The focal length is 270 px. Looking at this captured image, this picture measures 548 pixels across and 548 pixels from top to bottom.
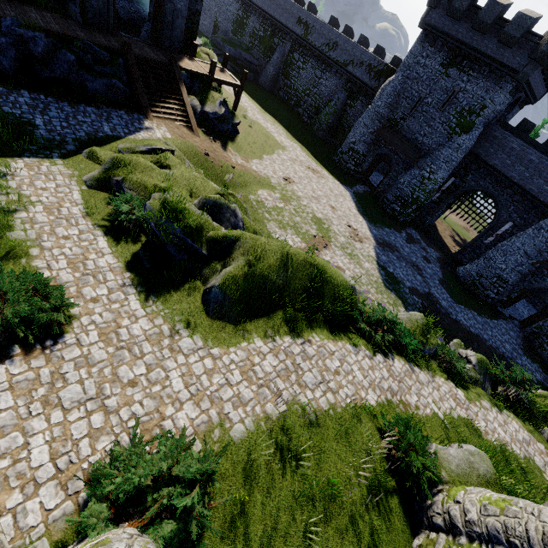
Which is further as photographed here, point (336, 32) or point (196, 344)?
point (336, 32)

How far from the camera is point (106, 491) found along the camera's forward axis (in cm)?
500

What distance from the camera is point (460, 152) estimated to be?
25.9m

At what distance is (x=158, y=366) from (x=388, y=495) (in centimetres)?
706

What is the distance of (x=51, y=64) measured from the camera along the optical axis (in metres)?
14.2

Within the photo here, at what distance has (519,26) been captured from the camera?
810 inches

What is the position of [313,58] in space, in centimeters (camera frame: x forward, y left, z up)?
(3712, -539, 2918)

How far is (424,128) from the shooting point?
89.6ft

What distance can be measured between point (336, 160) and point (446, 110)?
1181cm

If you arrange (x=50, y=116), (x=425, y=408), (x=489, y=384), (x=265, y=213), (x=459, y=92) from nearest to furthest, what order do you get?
1. (x=425, y=408)
2. (x=50, y=116)
3. (x=489, y=384)
4. (x=265, y=213)
5. (x=459, y=92)

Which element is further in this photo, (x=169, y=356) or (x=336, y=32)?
(x=336, y=32)

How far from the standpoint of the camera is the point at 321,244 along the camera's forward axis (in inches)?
776

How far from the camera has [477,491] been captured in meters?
7.17

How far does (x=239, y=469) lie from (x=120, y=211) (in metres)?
9.13

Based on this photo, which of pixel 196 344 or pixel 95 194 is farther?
pixel 95 194

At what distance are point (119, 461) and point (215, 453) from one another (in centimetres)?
199

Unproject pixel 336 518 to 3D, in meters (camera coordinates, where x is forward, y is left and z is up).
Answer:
(6.52, -1.50, -5.82)

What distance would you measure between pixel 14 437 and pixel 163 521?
3247mm

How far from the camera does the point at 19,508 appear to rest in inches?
183

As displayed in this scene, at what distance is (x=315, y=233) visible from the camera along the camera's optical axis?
802 inches

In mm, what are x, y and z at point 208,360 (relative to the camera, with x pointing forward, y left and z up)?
(7840, 1874, -2487)

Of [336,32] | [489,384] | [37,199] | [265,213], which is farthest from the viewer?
[336,32]

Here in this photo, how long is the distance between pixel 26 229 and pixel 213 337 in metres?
6.82
